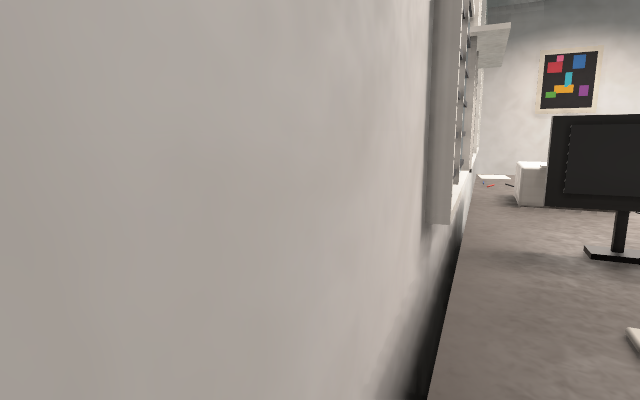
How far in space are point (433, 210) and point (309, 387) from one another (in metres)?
0.84

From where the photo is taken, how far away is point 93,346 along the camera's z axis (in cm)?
17.5

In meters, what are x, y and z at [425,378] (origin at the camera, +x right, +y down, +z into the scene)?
(0.434, 0.735, 1.519)

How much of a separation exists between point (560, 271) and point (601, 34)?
6361mm

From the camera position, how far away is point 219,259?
0.26 metres

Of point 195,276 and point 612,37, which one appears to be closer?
point 195,276

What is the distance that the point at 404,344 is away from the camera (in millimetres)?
987

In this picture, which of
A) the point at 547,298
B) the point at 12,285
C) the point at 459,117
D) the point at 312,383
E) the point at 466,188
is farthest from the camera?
the point at 466,188

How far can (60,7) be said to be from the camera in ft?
0.50

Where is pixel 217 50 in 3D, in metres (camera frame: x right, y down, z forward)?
(-0.067, -0.097, 0.240)

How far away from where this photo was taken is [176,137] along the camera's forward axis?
0.21 metres

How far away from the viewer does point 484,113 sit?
6435 millimetres

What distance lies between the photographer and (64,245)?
159mm

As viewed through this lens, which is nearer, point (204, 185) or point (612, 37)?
point (204, 185)

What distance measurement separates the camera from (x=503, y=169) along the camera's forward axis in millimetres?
6464

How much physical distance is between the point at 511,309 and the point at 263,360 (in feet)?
2.48

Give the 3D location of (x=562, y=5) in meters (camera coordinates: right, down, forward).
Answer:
(3.772, -3.025, 5.740)

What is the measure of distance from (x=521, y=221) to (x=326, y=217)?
5.168 ft

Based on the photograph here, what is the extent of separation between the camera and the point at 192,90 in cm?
22.2

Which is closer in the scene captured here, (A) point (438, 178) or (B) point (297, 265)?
(B) point (297, 265)

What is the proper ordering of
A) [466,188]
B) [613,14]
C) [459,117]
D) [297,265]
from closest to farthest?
[297,265]
[459,117]
[466,188]
[613,14]

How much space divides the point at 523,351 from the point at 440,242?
3.457ft

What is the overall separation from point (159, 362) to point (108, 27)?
0.18 meters
